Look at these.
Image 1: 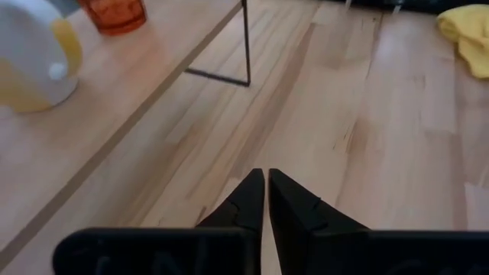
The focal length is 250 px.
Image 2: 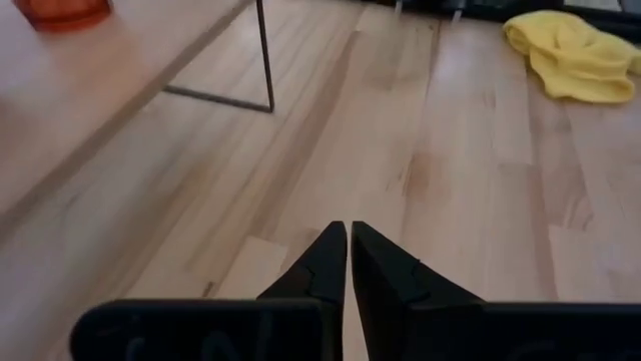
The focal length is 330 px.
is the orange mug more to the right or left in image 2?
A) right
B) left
B
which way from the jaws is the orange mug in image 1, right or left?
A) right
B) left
B
